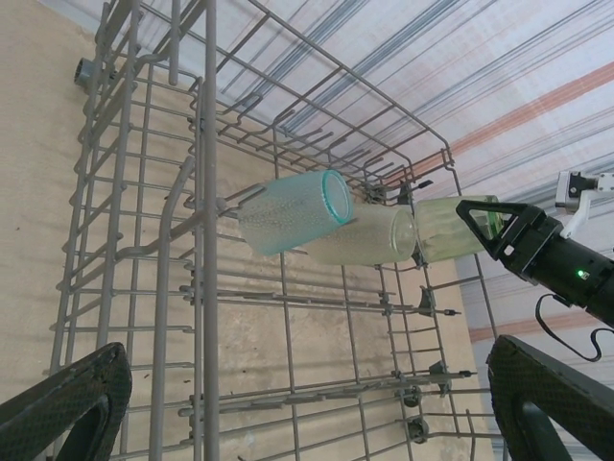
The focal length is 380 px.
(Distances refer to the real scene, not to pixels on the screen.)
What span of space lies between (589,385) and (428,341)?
0.653m

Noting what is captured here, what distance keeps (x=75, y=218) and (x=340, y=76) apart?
402 mm

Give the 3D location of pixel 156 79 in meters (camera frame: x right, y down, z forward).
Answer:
(-0.174, -0.177, 0.443)

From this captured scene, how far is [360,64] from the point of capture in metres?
0.512

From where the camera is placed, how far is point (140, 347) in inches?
12.96

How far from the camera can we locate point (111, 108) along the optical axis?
25.5 centimetres

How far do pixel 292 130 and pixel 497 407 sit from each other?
567mm

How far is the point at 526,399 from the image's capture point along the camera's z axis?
0.262 ft

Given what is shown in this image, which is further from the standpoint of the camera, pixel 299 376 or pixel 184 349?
pixel 299 376

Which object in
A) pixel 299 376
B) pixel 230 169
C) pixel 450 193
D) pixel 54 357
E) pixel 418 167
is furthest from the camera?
pixel 450 193

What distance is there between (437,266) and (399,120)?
0.346 m

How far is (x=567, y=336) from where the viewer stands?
73.1 centimetres

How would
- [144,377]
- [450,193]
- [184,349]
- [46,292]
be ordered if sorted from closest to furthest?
1. [46,292]
2. [144,377]
3. [184,349]
4. [450,193]

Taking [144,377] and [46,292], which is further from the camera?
[144,377]

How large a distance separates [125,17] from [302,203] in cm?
20.1

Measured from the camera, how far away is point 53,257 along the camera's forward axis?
306 millimetres

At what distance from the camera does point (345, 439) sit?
18.09 inches

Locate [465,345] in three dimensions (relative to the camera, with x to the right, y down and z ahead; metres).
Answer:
(0.336, 0.242, 0.767)

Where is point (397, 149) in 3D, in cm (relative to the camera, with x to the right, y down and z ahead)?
(16.9, -14.1, 67.0)

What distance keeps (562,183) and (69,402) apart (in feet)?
1.526

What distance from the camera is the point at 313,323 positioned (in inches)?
19.19

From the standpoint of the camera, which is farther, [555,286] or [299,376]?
[299,376]

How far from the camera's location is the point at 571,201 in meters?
0.388
